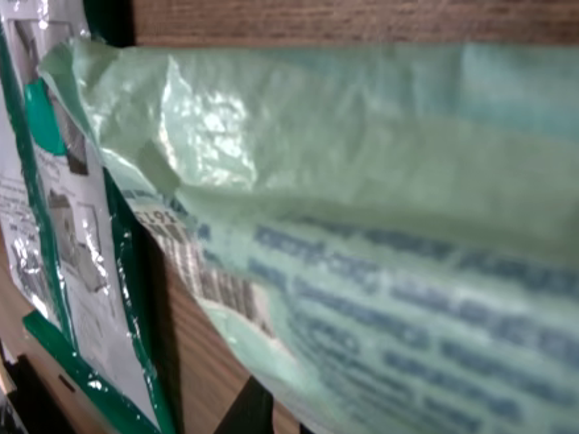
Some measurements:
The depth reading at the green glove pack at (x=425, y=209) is 59 millimetres.
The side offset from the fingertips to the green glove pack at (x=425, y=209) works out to 19 millimetres to the right.
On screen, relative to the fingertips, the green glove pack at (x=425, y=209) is higher.
